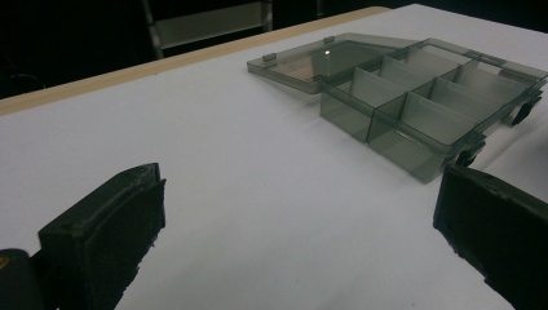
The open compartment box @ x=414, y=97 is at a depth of 252 mm.
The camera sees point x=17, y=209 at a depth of 217 mm.
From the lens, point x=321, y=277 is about 174 mm away.
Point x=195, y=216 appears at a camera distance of 210 mm.
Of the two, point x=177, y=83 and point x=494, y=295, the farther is point x=177, y=83.
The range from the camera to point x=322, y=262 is 181 mm.
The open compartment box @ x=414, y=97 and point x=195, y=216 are 213 mm apart.
